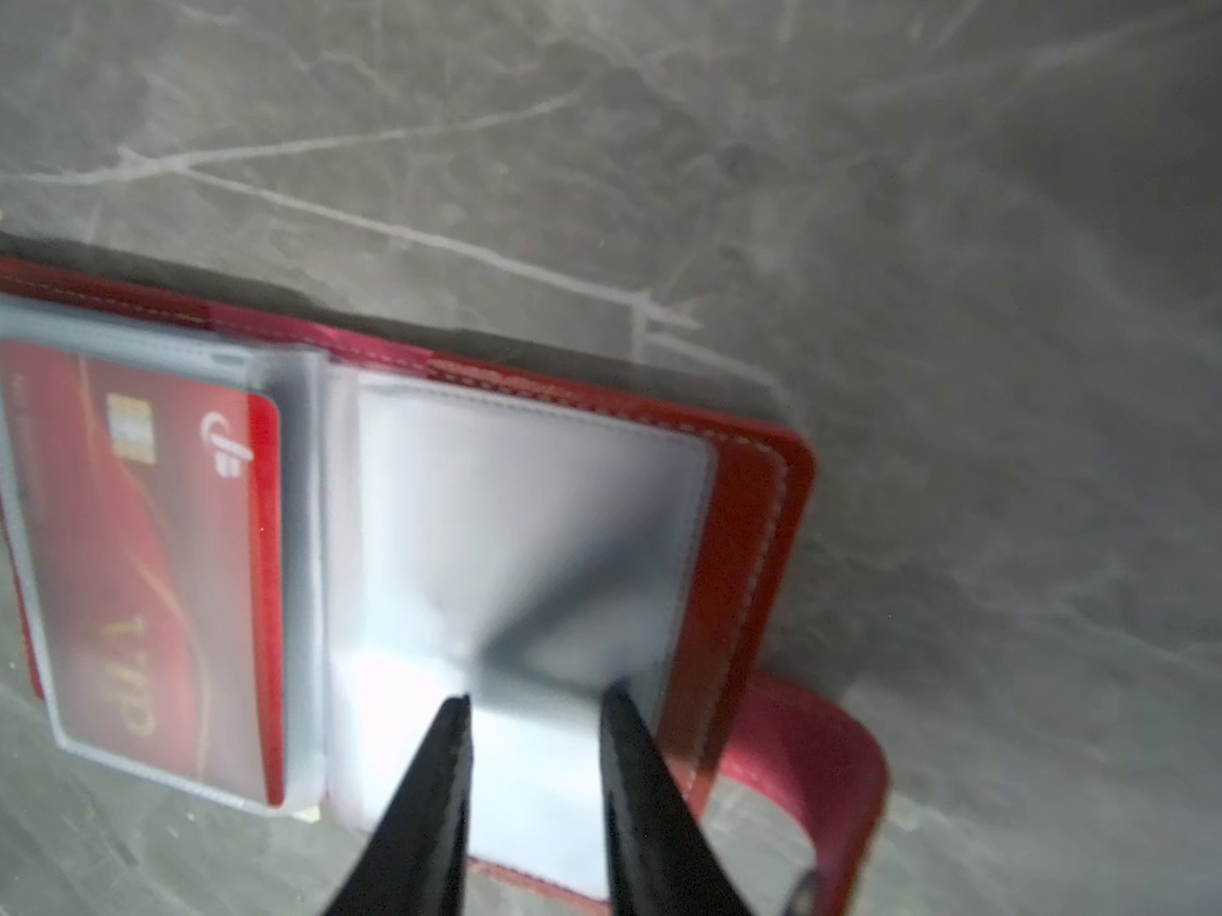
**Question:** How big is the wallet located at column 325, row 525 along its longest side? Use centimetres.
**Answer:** 14.5 cm.

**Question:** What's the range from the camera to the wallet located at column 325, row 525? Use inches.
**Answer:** 3.8 in.

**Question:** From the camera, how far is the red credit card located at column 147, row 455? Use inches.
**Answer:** 3.8 in.

